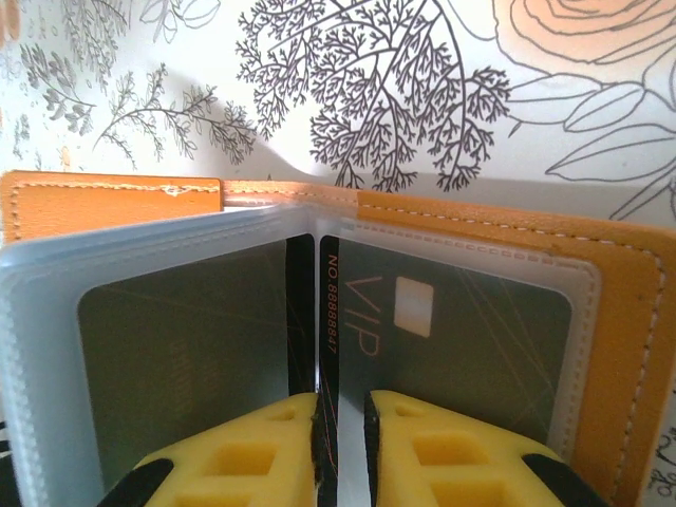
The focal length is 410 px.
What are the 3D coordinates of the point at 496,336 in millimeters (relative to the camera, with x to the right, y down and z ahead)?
(26, 14, 70)

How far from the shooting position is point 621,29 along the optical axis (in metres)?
0.060

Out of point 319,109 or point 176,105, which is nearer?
point 319,109

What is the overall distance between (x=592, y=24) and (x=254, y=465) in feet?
0.292

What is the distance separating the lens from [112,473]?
0.065 m

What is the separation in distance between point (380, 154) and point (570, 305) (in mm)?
49

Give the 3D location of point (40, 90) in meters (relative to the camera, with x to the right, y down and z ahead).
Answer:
(-0.172, -0.093, 0.234)

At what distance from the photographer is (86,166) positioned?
0.208 metres

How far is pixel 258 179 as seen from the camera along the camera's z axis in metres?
0.120

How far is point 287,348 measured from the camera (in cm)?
9.8

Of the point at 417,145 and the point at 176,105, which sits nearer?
the point at 417,145

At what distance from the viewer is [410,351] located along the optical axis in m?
0.083

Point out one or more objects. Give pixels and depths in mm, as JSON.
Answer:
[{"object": "dark grey VIP card", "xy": [453, 348], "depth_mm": 76}]

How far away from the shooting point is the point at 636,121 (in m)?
0.061

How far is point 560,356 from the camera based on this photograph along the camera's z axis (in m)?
0.063

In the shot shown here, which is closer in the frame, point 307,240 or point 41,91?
point 307,240
